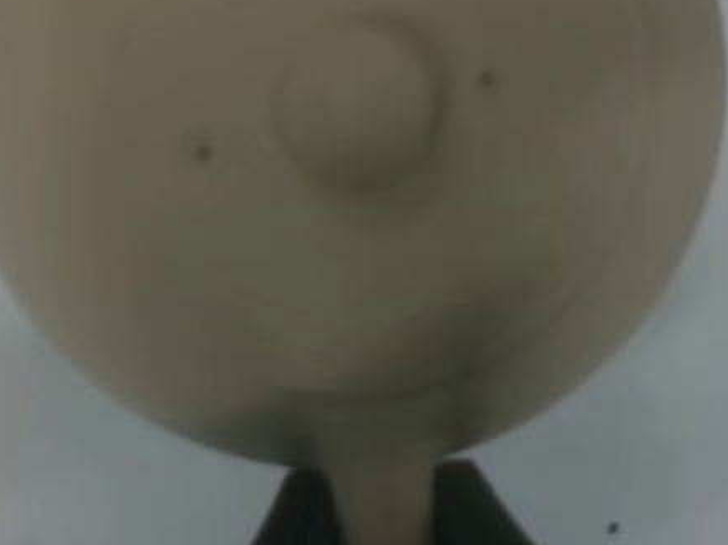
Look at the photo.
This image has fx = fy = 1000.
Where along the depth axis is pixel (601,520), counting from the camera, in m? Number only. 0.25
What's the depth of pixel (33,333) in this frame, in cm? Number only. 18
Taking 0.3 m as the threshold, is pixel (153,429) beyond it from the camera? no
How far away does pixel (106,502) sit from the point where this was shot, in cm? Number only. 19
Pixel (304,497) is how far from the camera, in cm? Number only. 11
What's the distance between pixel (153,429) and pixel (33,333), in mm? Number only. 30
